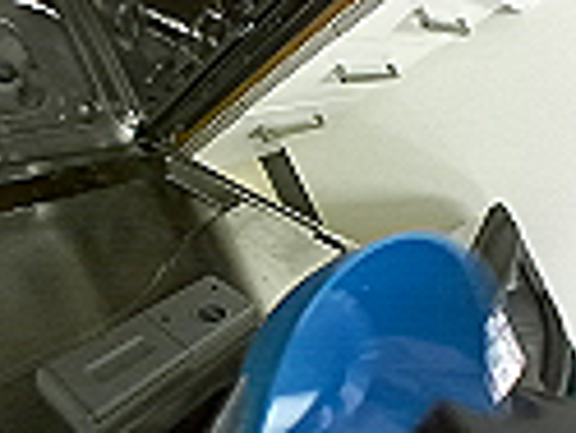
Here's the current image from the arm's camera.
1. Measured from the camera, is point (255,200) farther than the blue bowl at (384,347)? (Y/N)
Y.
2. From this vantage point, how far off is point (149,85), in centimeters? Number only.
83.5
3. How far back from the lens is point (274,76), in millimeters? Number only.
730
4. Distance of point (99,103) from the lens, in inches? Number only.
32.0
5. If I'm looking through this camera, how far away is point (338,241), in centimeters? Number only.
62.2
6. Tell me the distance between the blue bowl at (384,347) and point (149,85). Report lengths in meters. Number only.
0.772
